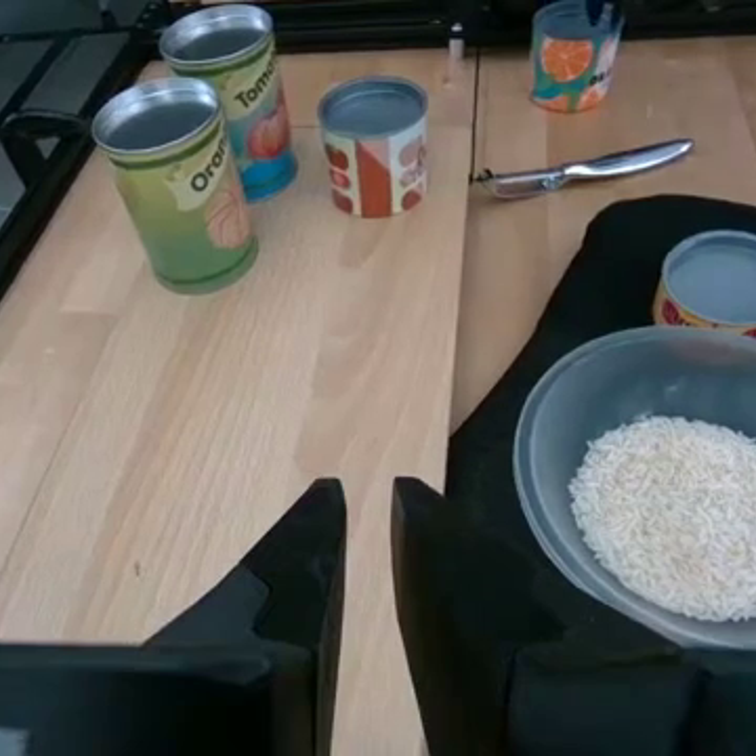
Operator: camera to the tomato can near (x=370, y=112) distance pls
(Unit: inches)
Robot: roughly 15.6 inches
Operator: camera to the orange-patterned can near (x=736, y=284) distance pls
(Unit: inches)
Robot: roughly 13.7 inches
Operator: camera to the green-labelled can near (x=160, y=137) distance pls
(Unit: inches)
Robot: roughly 14.3 inches
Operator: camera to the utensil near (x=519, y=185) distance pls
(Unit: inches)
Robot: roughly 18.7 inches
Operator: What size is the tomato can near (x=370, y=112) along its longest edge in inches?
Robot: roughly 3.3 inches
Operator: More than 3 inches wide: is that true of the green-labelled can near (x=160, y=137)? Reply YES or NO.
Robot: NO
